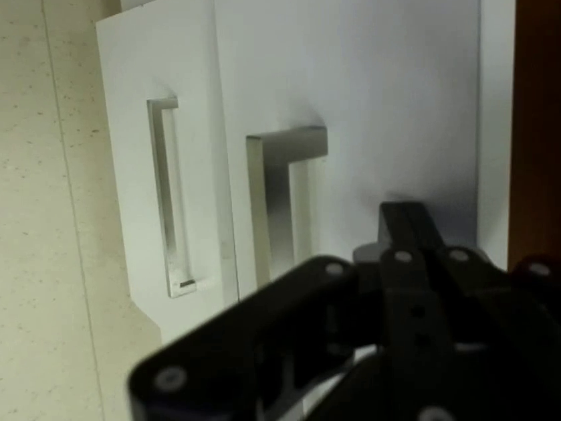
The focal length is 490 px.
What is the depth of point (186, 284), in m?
0.63
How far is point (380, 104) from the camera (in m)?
0.18
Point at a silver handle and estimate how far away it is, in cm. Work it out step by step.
Position in the image: (160, 107)
Edges: (162, 99), (182, 294)
Apparent size = √((182 − 162)² + (294 − 99)²) = 196 px
Real size ≈ 24.8 cm
Distance from the camera = focal length × real size / apparent size = 490 × 24.8 / 196 = 62.0 cm
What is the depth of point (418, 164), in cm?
17.1
